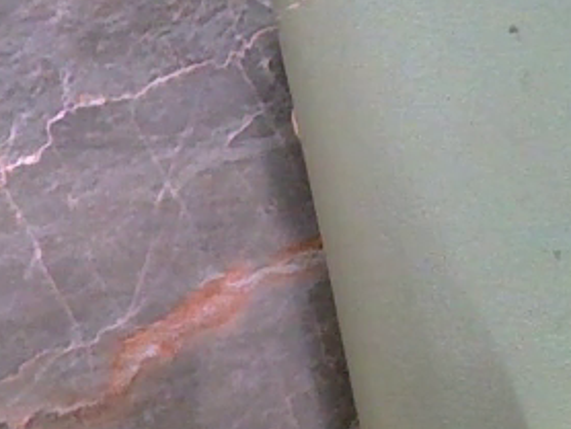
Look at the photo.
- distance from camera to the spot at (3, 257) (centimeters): 9.9
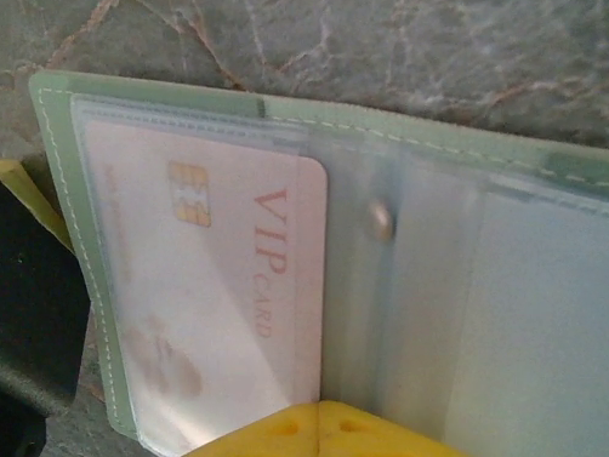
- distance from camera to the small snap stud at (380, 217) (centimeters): 7.4
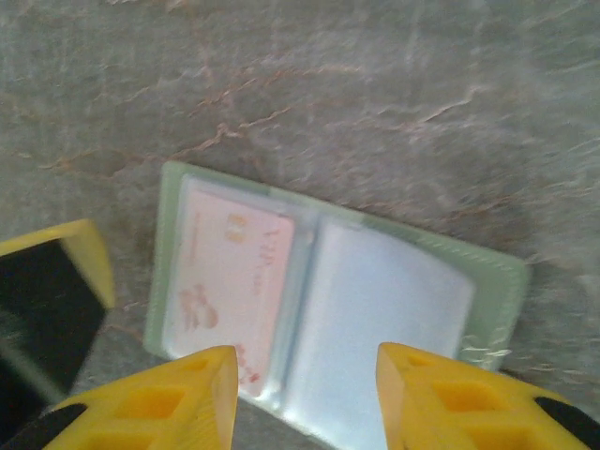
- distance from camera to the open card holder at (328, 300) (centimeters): 14.5
